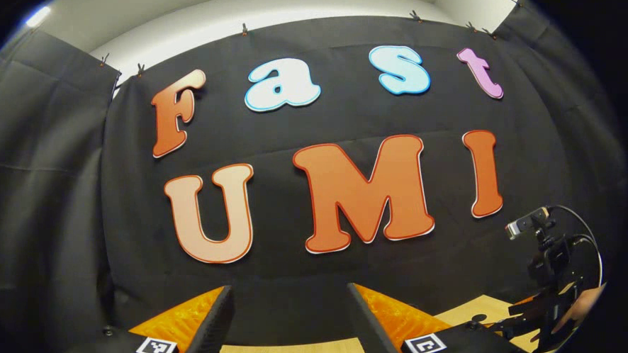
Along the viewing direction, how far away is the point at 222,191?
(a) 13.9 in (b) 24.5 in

(b)

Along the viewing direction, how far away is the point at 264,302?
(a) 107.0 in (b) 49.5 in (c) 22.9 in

(c)

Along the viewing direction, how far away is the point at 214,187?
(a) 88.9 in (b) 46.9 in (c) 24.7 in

(c)

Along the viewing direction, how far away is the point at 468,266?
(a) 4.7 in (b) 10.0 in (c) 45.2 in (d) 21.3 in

(d)

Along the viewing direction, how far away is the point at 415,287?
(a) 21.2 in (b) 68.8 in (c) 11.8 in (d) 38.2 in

(a)

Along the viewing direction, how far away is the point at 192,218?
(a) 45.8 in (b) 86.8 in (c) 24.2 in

(c)

